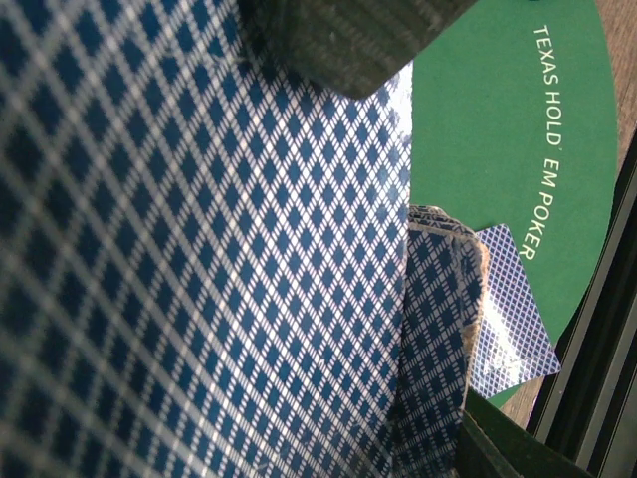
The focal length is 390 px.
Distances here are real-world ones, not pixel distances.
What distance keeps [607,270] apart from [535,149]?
0.099 metres

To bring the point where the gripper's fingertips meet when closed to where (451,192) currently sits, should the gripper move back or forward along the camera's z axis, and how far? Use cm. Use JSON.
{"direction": "forward", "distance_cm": 15.5}

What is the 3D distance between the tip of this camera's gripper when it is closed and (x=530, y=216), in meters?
0.217

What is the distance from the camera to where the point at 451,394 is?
6.3 cm

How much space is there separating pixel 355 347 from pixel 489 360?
0.206 metres

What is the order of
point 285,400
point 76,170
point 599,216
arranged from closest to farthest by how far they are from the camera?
point 76,170, point 285,400, point 599,216

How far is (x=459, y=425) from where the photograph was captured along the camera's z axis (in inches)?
2.47

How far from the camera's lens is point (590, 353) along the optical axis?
0.856 feet

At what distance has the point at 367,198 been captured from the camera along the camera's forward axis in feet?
0.200

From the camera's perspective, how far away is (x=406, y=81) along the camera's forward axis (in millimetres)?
60

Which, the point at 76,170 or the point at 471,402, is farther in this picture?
the point at 471,402

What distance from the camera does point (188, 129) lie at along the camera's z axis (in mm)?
42

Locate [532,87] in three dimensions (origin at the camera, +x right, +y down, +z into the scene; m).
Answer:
(0.144, -0.106, 0.264)

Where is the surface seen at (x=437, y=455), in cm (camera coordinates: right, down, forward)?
(1.9, 3.6, 6.5)

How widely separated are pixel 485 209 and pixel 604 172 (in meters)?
0.093

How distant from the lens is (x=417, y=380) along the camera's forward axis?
0.068 meters

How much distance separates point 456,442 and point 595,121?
28.8 cm

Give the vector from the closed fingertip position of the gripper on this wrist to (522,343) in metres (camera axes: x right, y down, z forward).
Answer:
(0.122, 0.027, 0.143)

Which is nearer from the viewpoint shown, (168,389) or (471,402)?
(168,389)

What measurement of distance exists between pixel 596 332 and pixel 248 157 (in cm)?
30.0

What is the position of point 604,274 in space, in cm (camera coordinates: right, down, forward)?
(19.7, 2.2, 26.9)

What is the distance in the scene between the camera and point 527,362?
0.239 metres

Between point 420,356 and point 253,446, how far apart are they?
3.2 centimetres

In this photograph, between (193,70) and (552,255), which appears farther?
(552,255)

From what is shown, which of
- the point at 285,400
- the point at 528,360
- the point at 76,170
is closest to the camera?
the point at 76,170

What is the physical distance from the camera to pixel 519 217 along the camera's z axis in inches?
10.00

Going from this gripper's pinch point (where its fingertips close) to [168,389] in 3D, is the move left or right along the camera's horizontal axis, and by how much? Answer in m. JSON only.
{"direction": "left", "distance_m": 0.018}
